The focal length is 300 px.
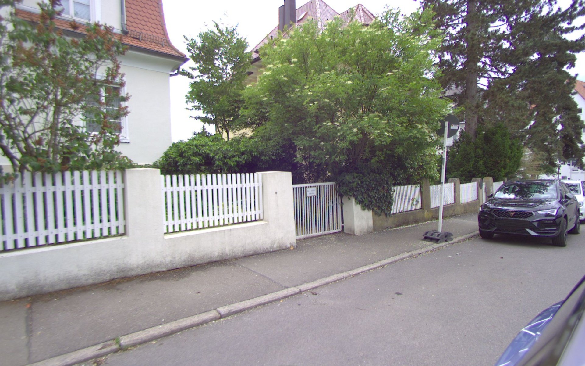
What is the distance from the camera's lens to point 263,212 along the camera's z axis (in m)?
6.38

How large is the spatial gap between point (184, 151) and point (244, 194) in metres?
4.41

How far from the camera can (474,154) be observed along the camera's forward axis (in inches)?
648

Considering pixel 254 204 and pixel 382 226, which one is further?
pixel 382 226

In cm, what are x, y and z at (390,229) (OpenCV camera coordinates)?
(300, 142, 895)

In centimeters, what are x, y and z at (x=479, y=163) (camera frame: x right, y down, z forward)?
(1042, -86, 1654)

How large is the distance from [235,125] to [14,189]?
8685 mm

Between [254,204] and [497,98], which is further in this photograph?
[497,98]

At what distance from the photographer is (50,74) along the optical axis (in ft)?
12.5

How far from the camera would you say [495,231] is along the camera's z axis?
26.1 ft

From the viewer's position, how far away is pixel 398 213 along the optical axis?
31.3 feet

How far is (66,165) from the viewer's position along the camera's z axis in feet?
14.2

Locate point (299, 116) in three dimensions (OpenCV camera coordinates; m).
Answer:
(0.30, -1.71, 8.52)

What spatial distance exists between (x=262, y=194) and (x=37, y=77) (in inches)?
158

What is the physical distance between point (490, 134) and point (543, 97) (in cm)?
308

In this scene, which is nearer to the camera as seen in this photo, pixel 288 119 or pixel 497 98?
pixel 288 119

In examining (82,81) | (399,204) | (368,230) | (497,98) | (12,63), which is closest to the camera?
(12,63)

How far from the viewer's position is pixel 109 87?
4.18m

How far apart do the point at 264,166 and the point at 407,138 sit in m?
4.18

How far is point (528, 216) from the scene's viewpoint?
7449 millimetres

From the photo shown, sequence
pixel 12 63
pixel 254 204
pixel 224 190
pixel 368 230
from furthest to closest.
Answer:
pixel 368 230 → pixel 254 204 → pixel 224 190 → pixel 12 63

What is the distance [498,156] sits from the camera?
16.2 m

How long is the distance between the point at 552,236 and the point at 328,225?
5.34 meters
